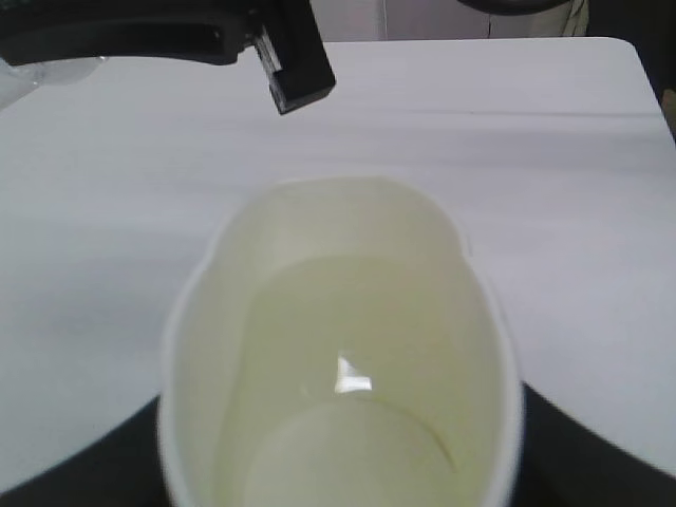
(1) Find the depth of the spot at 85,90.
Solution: Approximately 54.2 cm.
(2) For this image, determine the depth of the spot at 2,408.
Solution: The camera is 23.7 cm from the spot at 2,408.
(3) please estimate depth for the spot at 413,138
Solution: I'd estimate 38.8 cm.
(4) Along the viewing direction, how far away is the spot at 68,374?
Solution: Depth: 24.9 cm.
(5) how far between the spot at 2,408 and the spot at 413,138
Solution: approx 29.8 cm
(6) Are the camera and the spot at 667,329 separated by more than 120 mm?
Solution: Yes.
